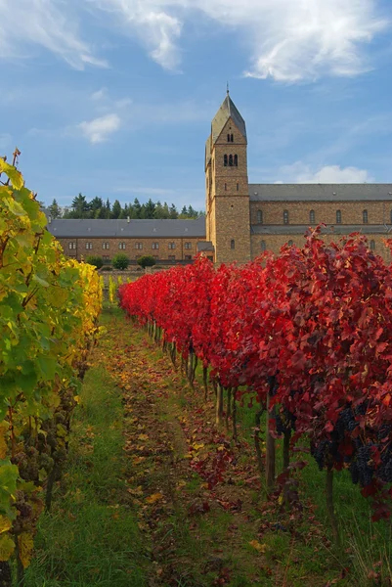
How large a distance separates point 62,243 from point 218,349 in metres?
65.1

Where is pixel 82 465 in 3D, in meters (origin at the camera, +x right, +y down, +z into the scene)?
(-1.17, 1.78, 5.49)

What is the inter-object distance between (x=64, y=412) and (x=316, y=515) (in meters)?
2.46

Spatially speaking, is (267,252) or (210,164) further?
(210,164)

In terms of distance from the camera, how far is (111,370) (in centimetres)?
1205

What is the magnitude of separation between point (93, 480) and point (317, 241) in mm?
3147

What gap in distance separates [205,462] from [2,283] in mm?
4262

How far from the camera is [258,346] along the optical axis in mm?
5168

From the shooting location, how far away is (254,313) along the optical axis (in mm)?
4957

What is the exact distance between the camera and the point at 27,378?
2.36m

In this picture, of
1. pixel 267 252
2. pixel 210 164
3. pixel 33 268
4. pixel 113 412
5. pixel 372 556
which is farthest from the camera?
pixel 210 164

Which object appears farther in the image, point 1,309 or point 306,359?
point 306,359

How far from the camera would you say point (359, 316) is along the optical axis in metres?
3.58

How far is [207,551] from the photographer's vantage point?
13.7ft

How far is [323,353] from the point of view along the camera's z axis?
390cm

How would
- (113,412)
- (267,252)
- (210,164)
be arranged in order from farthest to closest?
(210,164)
(113,412)
(267,252)

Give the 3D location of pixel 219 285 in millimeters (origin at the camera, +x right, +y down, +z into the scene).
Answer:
(357, -127, 8086)

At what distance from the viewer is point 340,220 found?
198ft

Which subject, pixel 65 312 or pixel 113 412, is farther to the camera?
pixel 113 412

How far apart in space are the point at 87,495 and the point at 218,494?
4.25ft

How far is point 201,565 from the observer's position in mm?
3963

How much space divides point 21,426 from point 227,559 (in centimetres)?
186

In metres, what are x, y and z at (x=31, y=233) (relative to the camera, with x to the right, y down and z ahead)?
(-0.85, -0.31, 2.74)
